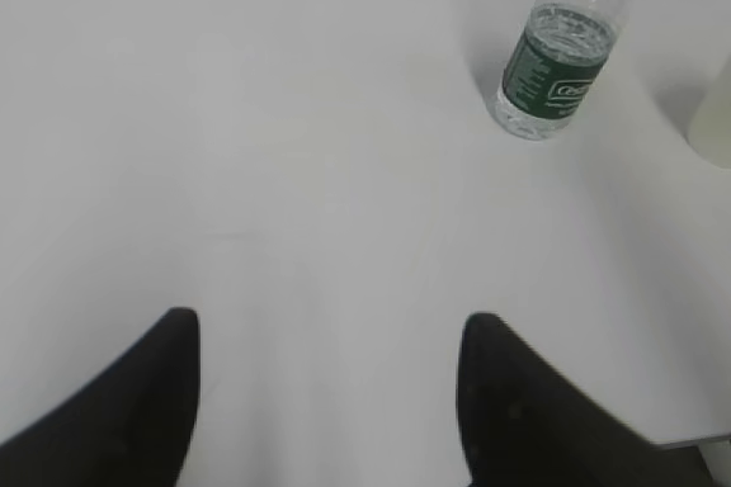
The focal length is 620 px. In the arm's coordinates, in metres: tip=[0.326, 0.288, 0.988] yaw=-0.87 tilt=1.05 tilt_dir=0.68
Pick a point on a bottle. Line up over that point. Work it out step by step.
Bottle: pixel (560, 37)
Going straight down, the gripper lands: below the picture
Gap right in the picture ≈ 0.155 m
Gap up in the picture ≈ 0.284 m
Picture right, in the arm's axes = (cos(yaw), sin(yaw)) = (cos(-0.87), sin(-0.87)) = (0.645, -0.764)
Picture up, in the arm's axes = (-sin(yaw), cos(yaw)) = (0.764, 0.645)
Move = gap right × picture right + gap up × picture up = 0.155 × (0.645, -0.764) + 0.284 × (0.764, 0.645) = (0.317, 0.065) m
Goal = tip + move = (0.326, 0.288) + (0.317, 0.065) = (0.643, 0.353) m
Length of the move = √(0.317² + 0.065²) = 0.324 m
Lined up to begin with (within 0.02 m)? 0.324 ≥ 0.02, so no
